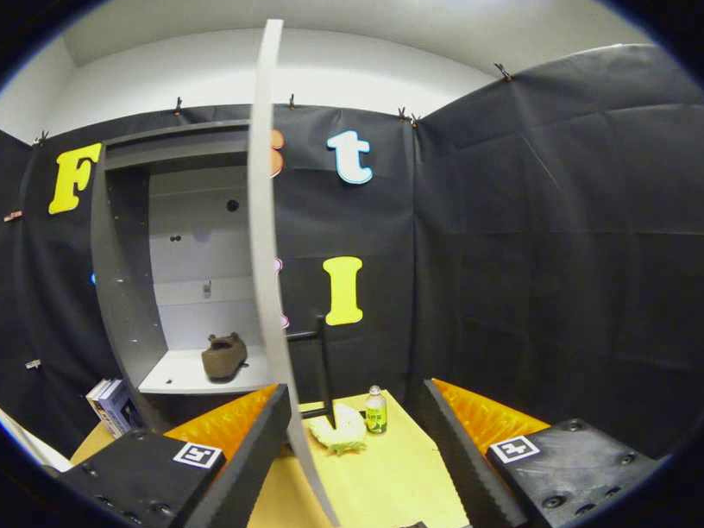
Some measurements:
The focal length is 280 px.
Less than 8 inches from the camera: is that where the grey shoe cabinet near (128, 290) is? True or false?
false
Less than 70 inches from the camera: is that where the small green-labelled bottle near (376, 411) is? True or false?
true
Less than 80 inches from the camera: is that where point (415, 377) is? True or false?
true
Less than 110 inches from the camera: is that where point (347, 60) is? True or false?
true
Less than 40 inches from the camera: is that where the brown shoe near (223, 355) is? True or false?
true
Less than 24 inches from the camera: is that where point (398, 198) is? True or false?
false
